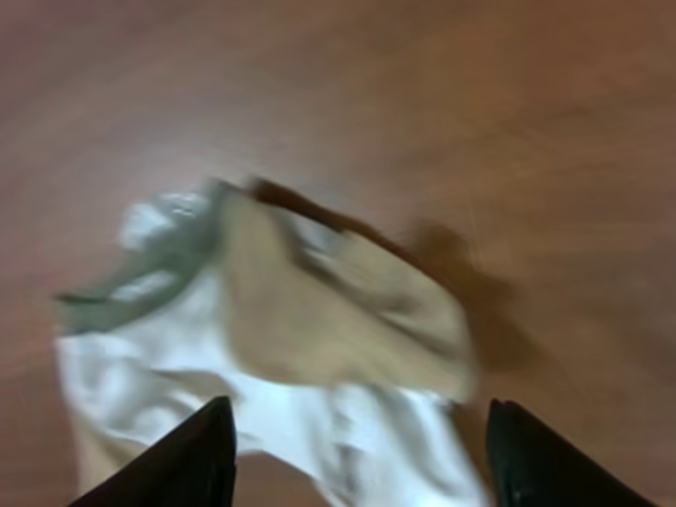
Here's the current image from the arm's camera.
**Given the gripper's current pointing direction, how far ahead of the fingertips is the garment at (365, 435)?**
around 68 mm

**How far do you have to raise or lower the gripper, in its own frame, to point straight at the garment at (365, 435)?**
down: 76 mm

